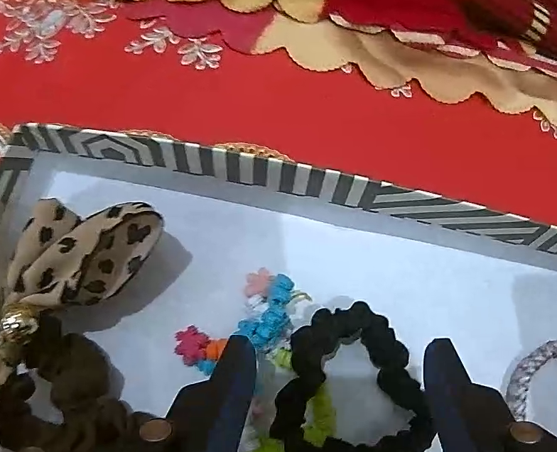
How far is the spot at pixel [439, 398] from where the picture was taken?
97mm

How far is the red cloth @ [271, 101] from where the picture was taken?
213mm

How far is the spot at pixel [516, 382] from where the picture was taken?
156mm

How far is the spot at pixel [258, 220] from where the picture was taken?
181mm

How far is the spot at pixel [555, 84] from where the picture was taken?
232mm

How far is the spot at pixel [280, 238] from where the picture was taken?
178mm

